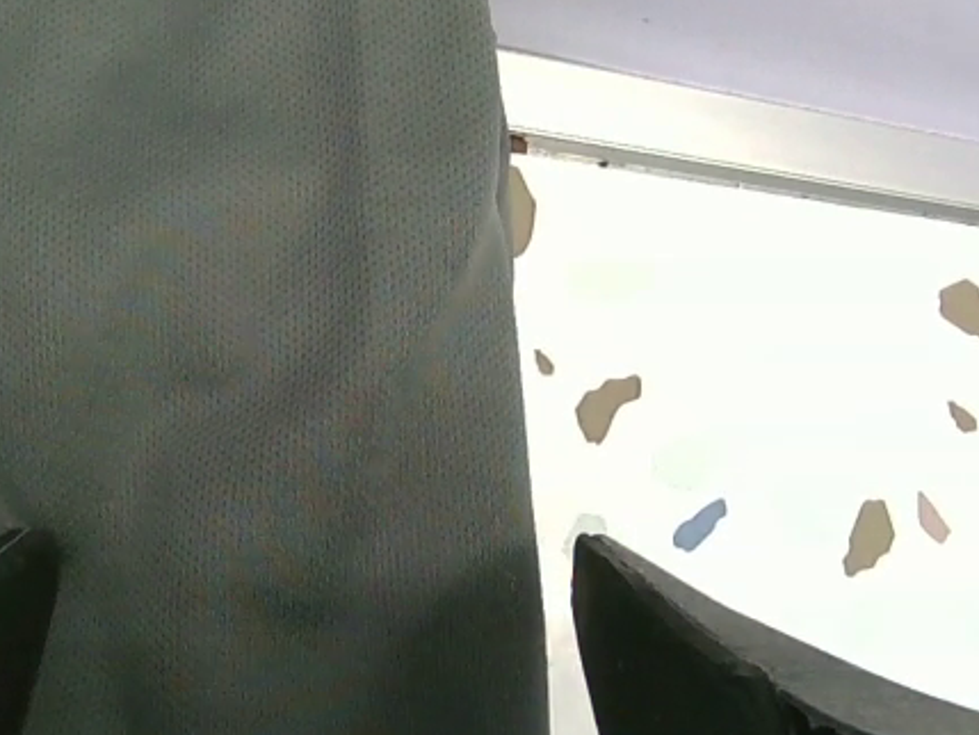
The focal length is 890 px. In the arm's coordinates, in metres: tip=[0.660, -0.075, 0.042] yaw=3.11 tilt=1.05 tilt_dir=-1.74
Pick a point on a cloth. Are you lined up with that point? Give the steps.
Cloth: at (58, 199)
Spot straight below the gripper: (310, 553)
Gap right in the image ≈ -0.044 m
Gap up in the image ≈ 0.058 m
Image right, in the arm's axes = (cos(yaw), sin(yaw)) = (cos(3.11), sin(3.11)) = (-1.000, 0.032)
Image up, in the arm's axes = (-sin(yaw), cos(yaw)) = (-0.032, -1.000)
Move = gap right × image right + gap up × image up = -0.044 × (-1.000, 0.032) + 0.058 × (-0.032, -1.000) = (0.042, -0.059) m
New position = tip + move = (0.660, -0.075) + (0.042, -0.059) = (0.702, -0.134) m
Length of the move = √(0.042² + (-0.059)²) = 0.072 m
Lined up (within 0.02 m)? 0.072 ≥ 0.02, so no
